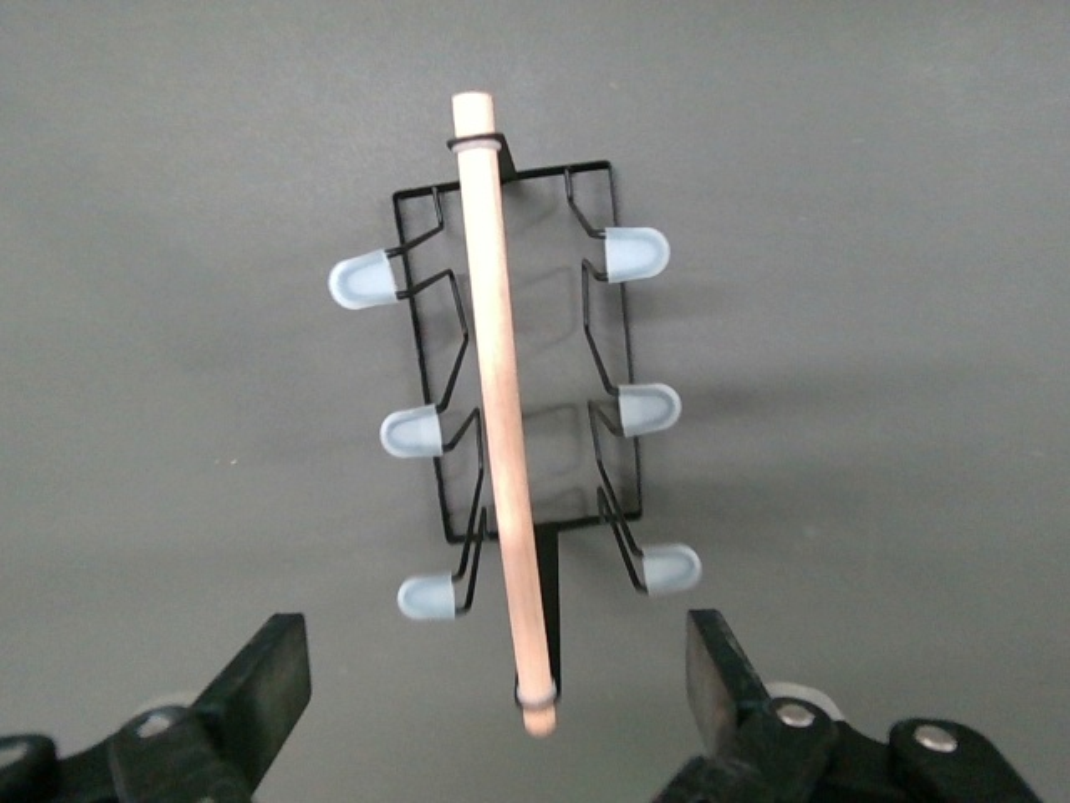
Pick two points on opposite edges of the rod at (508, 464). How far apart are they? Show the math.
Physical size ~ 25.3 cm
Endpoints: (471, 93), (536, 737)
Apparent size = sqrt((536 - 471)**2 + (737 - 93)**2) = 647 px
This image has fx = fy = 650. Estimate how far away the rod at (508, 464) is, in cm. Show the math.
Depth = focal length * physical size / apparent size = 650 * 25.3 / 647 = 25.4 cm
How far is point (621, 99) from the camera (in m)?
0.373
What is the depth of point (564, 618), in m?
0.451
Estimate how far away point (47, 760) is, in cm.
9.8
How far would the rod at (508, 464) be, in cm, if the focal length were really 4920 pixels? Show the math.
Depth = focal length * physical size / apparent size = 4920 * 25.3 / 647 = 192.4 cm
